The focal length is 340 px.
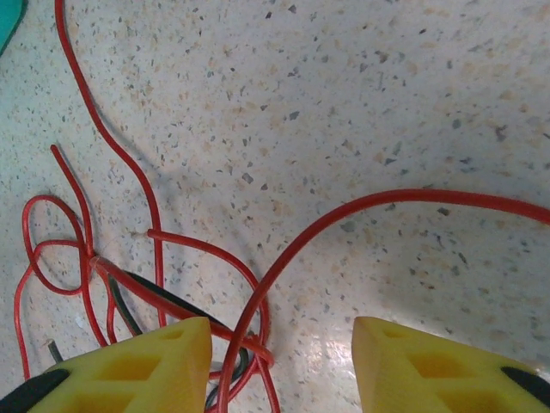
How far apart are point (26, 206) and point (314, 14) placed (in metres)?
0.207

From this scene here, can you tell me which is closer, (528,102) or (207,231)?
(528,102)

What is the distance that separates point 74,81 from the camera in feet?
0.538

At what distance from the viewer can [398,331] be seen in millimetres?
80

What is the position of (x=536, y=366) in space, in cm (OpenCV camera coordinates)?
(6.6, 4.0, 8.5)

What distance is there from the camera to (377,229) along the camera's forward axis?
0.100 m

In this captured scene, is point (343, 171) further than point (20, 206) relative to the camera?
No

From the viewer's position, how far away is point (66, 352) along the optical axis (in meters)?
0.228

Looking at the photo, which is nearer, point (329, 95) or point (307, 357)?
point (329, 95)

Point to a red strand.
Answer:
[284,258]

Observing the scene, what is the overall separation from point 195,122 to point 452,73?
8.8 centimetres

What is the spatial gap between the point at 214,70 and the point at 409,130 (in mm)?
71

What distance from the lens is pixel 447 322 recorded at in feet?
0.308

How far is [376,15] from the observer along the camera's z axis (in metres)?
0.089

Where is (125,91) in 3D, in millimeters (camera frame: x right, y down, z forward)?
(-66, -52, 146)

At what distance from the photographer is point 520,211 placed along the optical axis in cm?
7.9

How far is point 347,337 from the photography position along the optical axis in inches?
4.41

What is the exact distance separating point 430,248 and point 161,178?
0.356 ft
